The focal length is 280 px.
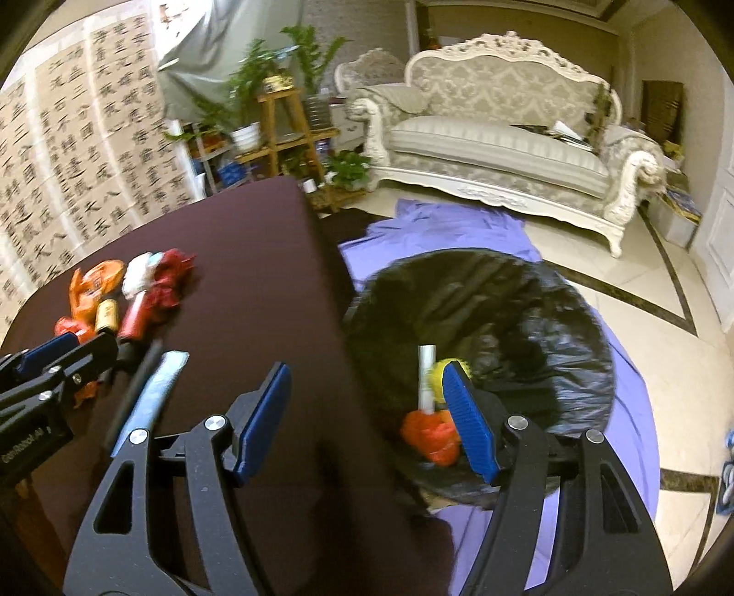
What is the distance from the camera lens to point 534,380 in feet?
0.84

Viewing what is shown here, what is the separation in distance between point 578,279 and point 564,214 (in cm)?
38.9

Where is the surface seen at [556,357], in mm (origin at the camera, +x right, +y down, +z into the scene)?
(198, 64, 246)

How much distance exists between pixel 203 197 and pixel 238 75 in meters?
0.65

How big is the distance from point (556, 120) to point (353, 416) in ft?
6.79

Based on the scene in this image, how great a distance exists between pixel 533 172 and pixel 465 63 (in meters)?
1.07

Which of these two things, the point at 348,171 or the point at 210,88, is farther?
the point at 348,171

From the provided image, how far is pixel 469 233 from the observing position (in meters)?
1.30

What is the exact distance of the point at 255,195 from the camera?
348 mm

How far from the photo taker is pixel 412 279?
317mm

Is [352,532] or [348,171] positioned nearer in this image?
[352,532]

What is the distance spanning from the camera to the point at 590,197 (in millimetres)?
1035

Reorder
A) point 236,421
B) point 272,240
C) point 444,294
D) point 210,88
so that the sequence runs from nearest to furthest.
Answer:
1. point 236,421
2. point 272,240
3. point 444,294
4. point 210,88

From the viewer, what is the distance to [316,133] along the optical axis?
4.142 feet

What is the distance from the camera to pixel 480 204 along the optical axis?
4.907 feet

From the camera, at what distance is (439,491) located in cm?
14.8

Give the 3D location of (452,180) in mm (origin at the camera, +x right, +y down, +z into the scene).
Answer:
(468, -651, 1434)

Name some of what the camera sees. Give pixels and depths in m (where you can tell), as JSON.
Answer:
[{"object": "black-bagged bin", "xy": [505, 312], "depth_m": 0.329}, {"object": "purple sheet", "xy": [436, 229], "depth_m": 1.353}, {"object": "wooden plant stand", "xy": [275, 133], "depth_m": 1.214}, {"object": "yellow ball", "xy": [438, 372]}, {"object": "orange wrapper", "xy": [431, 433], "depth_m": 0.273}, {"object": "cream sofa", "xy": [496, 151], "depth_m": 1.172}]
